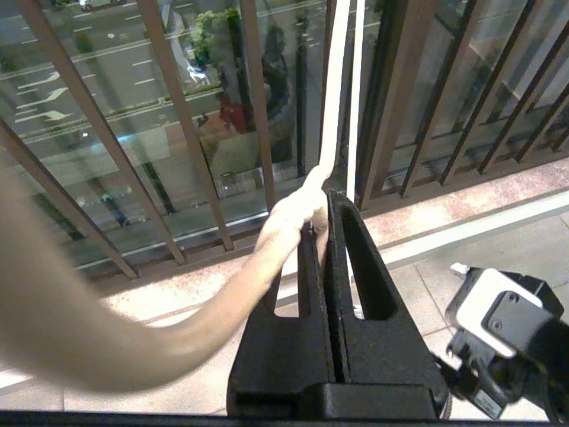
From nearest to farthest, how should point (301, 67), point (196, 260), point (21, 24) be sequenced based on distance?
point (21, 24) < point (301, 67) < point (196, 260)

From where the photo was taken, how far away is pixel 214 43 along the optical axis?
58.8 cm

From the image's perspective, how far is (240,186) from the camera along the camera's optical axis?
89.9 centimetres

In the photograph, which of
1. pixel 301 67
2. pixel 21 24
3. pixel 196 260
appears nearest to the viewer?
pixel 21 24

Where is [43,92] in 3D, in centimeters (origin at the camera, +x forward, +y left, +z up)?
(56.4, 35.6, 17.9)

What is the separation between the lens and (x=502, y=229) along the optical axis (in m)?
1.25

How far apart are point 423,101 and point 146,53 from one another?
0.57m

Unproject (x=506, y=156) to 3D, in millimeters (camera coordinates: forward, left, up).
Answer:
(1122, -648, 165)

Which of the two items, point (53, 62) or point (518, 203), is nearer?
point (53, 62)

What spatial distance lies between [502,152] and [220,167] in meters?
0.80

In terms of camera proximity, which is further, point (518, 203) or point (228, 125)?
point (518, 203)

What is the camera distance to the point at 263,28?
59.4 cm

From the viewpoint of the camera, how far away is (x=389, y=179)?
101.9 centimetres

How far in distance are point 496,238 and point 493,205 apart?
0.679 ft

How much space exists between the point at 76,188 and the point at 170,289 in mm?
353

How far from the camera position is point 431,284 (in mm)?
1200

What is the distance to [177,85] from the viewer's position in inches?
24.26

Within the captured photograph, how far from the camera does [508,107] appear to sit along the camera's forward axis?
3.091ft

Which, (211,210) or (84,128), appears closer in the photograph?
(84,128)

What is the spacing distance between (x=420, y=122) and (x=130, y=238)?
737 millimetres

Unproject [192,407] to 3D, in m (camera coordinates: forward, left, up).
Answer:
(1.010, 0.245, -0.514)

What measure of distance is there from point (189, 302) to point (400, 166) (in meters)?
0.64

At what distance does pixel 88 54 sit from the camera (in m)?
0.54
